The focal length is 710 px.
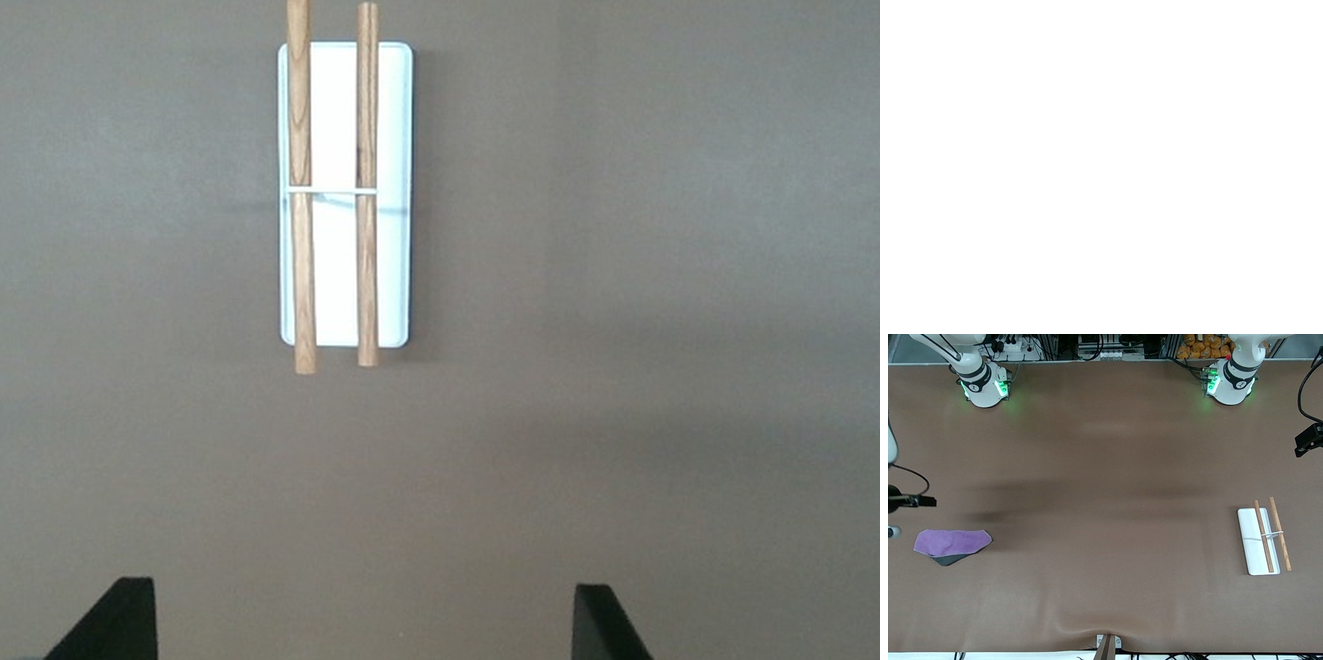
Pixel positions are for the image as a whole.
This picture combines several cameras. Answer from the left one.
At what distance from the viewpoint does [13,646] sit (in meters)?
0.625

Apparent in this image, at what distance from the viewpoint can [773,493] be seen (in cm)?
61.7

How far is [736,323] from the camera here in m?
0.599

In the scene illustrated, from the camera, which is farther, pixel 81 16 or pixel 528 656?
pixel 528 656

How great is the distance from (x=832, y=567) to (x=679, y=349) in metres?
0.242

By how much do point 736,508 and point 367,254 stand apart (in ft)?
1.283

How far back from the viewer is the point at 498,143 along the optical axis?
57.8 centimetres

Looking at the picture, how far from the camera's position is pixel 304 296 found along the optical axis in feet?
1.526

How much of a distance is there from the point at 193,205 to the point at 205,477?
9.23 inches

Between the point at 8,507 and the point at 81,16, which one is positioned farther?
the point at 8,507

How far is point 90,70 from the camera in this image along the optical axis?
566 mm

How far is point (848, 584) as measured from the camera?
0.627m

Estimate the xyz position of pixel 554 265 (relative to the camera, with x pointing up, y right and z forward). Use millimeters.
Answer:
(52, 94, 591)

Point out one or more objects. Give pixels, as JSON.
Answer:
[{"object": "rack", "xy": [345, 178]}]

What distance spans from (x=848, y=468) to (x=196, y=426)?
56.2cm

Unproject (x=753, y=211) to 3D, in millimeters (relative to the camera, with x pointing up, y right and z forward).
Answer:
(96, 253, 588)

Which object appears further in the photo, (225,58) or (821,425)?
(821,425)

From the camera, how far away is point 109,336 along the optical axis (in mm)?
593
